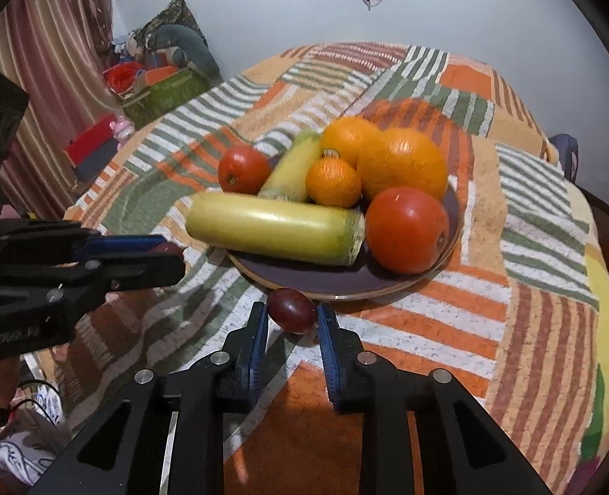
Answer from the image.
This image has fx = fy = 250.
Prompt: What's the distance from my viewpoint to point (286, 53)?
Response: Roughly 45.6 centimeters.

Prompt: For point (292, 131) and point (421, 326), which is farther from the camera?
Response: Point (292, 131).

Prompt: Which one is more in the foreground, point (122, 106) or point (412, 352)?
Response: Point (412, 352).

